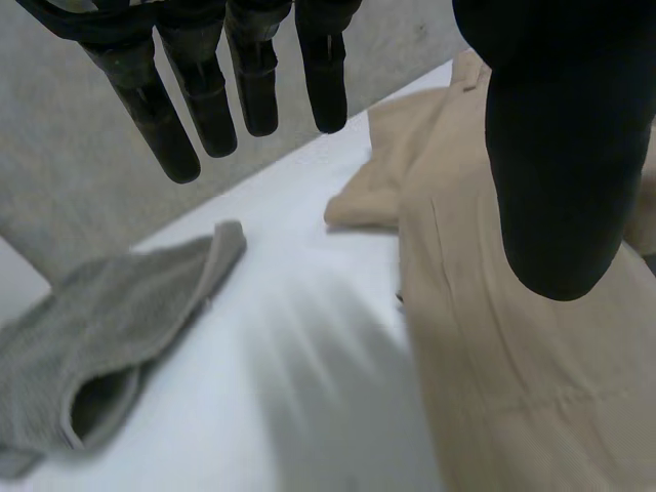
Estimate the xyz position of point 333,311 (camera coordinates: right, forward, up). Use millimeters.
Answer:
(3, 301, -46)

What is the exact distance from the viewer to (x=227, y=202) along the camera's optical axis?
64.6 cm

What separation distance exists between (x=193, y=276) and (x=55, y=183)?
39.3 centimetres

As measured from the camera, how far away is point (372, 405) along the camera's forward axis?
0.727ft

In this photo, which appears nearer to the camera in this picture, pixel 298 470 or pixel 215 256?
pixel 298 470

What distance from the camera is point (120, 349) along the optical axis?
0.314 metres

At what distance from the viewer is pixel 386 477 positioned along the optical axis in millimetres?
188

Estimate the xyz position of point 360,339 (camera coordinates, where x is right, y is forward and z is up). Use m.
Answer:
(0.021, 0.266, -0.060)

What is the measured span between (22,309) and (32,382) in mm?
325

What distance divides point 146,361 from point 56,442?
3.50 inches

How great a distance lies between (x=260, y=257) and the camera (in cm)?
41.7

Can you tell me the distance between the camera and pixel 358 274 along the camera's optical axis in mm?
324

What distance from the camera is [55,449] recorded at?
26.8 cm

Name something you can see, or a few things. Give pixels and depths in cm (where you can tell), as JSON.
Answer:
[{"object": "grey towel", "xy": [93, 328], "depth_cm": 35.3}, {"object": "tan shorts", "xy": [513, 339]}]

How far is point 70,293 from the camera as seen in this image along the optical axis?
0.460m

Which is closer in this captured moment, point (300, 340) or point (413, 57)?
point (300, 340)

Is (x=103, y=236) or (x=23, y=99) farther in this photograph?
(x=103, y=236)

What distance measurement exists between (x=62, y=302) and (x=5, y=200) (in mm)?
282
